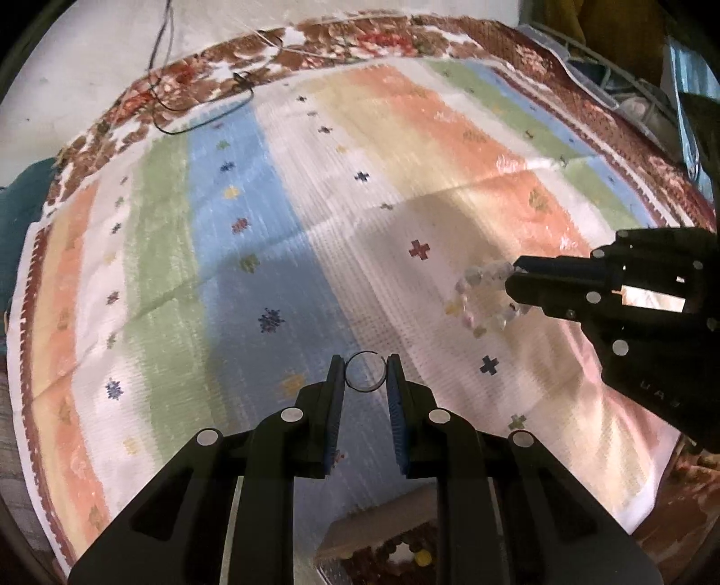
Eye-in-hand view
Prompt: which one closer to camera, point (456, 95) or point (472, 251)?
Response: Point (472, 251)

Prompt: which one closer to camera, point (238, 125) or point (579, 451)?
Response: Point (579, 451)

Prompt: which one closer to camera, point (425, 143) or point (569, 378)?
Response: Point (569, 378)

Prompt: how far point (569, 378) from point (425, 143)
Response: Approximately 31.8 cm

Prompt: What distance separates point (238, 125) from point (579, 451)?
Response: Approximately 59.3 cm

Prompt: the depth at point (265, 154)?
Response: Approximately 30.8 cm

